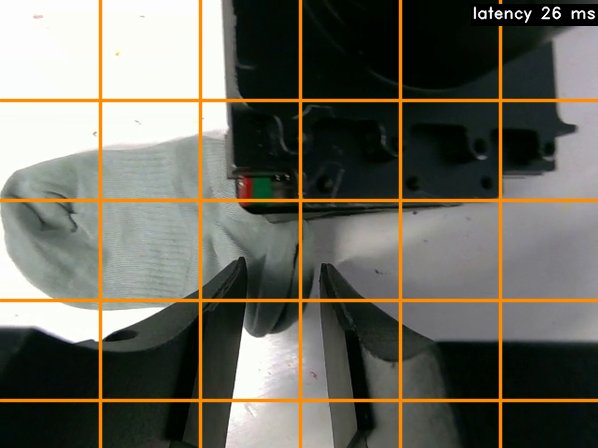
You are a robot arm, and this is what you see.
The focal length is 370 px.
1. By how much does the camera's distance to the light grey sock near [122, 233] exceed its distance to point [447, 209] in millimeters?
24 mm
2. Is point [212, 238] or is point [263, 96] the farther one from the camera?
point [212, 238]
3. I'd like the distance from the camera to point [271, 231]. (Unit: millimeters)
164 mm
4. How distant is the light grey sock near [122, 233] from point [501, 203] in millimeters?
175 mm
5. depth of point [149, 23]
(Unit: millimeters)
186 mm
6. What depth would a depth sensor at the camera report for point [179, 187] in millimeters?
173 mm
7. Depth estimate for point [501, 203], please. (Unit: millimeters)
152 mm
